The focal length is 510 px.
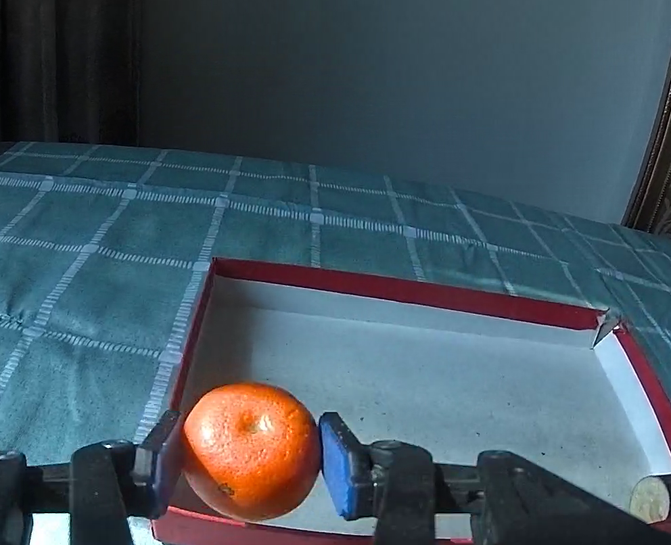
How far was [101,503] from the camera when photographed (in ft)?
0.232

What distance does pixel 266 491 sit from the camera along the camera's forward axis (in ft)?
0.365

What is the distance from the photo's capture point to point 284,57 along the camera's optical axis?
43.76 inches

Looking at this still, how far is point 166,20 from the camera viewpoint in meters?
1.097

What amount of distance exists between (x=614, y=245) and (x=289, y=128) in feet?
2.686

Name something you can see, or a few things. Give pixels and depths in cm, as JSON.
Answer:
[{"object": "red tray", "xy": [655, 390], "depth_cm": 31.3}]

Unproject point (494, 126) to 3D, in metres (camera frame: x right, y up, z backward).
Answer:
(0.377, 0.338, -1.102)

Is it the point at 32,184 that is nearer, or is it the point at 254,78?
the point at 32,184

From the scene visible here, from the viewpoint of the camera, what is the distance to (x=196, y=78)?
1.165 metres

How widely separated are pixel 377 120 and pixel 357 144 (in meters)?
0.079

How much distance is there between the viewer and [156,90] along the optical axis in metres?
1.191

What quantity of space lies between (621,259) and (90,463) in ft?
2.171

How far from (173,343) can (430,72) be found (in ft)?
3.202

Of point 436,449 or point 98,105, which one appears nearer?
point 436,449

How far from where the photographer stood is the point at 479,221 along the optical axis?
57.1 centimetres

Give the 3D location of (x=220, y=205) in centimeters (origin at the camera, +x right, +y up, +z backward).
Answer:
(-10.9, 6.4, -47.0)

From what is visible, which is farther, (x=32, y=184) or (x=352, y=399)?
(x=32, y=184)

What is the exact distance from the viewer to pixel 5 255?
13.17 inches
